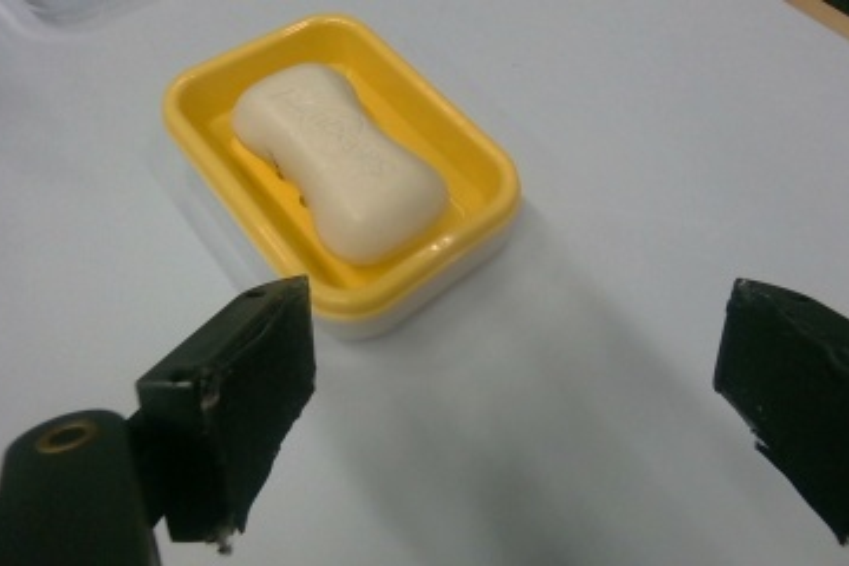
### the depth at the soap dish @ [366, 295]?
I'd estimate 16.4cm.

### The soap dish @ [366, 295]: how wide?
Around 9.2cm across.

